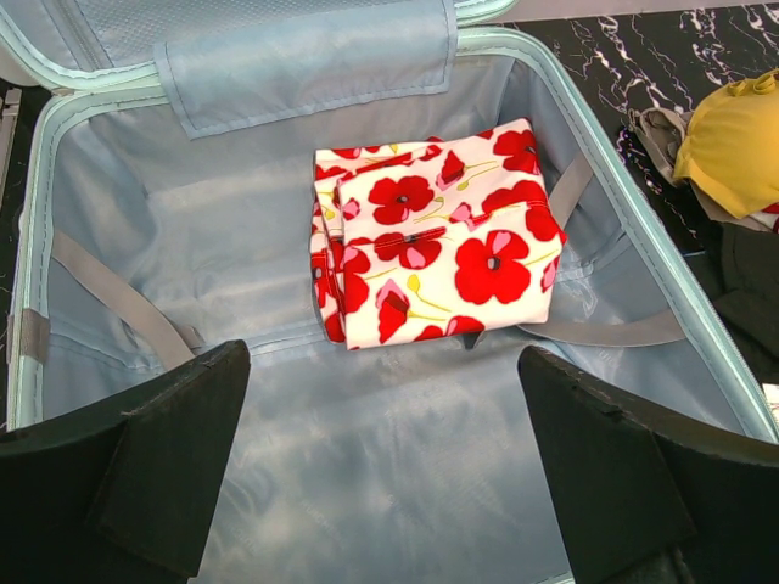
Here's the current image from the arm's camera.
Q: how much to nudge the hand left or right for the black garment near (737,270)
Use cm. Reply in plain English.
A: Measured sideways from the fingers, the position of the black garment near (737,270) is 28.7 cm to the right.
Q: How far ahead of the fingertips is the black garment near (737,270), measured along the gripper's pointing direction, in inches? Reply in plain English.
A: The fingertips would come level with the black garment near (737,270) after a forward move of 7.4 in.
